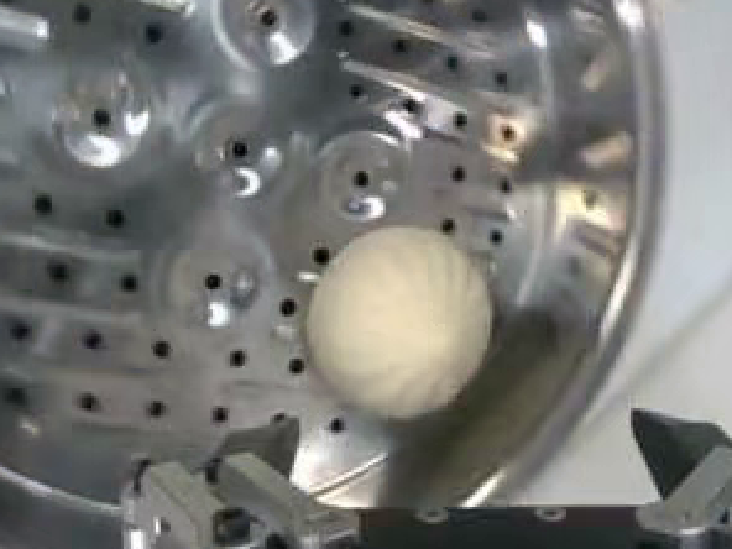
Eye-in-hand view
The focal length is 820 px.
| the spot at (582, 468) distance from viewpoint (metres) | 0.554 |
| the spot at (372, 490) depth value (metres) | 0.331 |
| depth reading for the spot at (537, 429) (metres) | 0.301 |
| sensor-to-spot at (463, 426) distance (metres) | 0.325 |
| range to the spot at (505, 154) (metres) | 0.358 |
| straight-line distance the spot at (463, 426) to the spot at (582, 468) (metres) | 0.264 |
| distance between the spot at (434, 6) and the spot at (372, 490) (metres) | 0.202 |
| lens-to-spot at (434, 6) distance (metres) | 0.340 |
